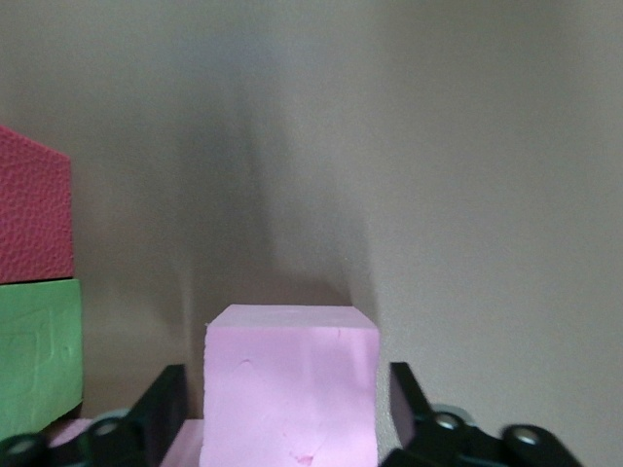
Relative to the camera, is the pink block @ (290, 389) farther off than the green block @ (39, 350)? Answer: no
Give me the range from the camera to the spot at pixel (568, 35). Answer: 21.6 centimetres
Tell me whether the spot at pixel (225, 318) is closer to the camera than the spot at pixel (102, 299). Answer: yes
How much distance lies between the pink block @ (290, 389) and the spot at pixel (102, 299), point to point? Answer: 11.6 centimetres
